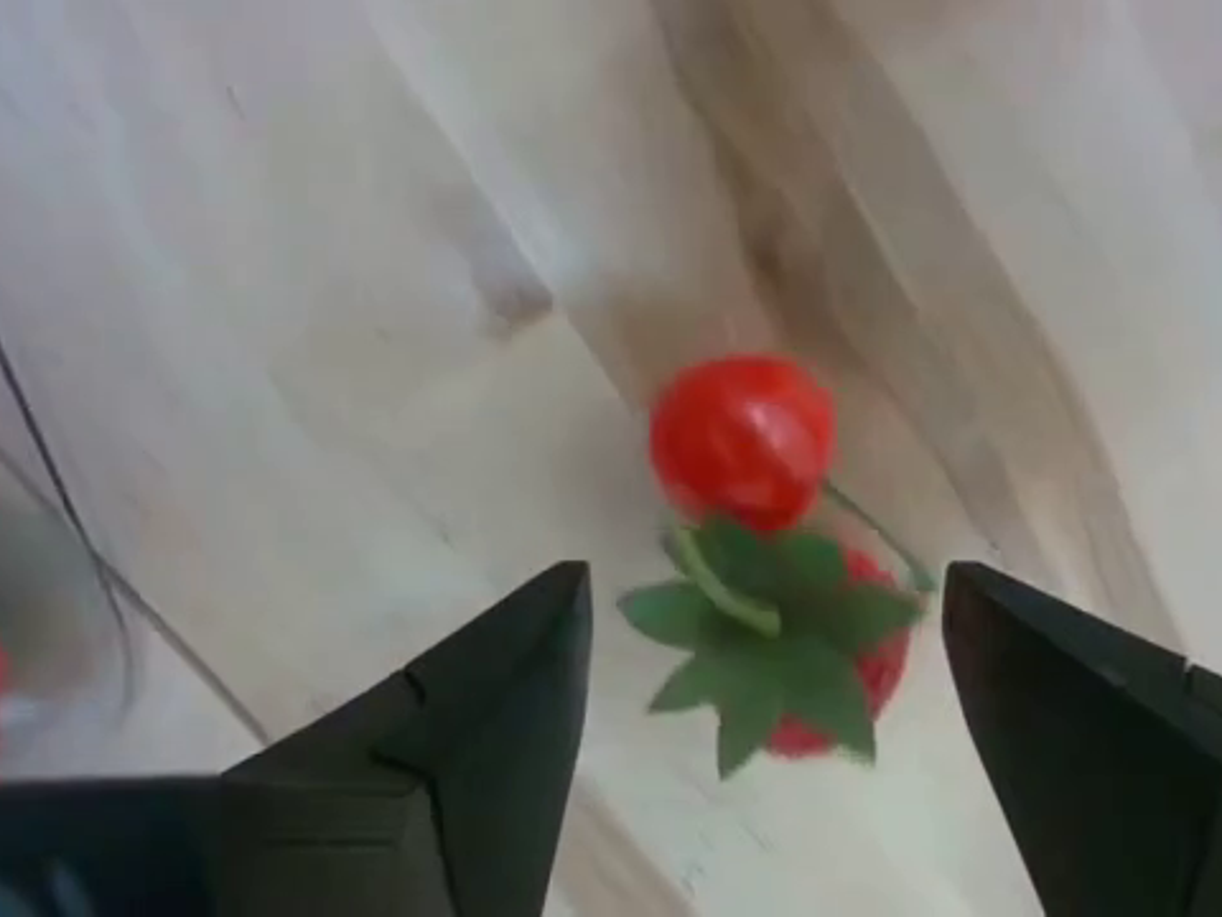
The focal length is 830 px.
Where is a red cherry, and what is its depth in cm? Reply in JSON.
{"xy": [742, 436], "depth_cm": 10.9}
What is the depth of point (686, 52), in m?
0.11
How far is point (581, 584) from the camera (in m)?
0.10
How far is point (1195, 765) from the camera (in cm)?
6.2
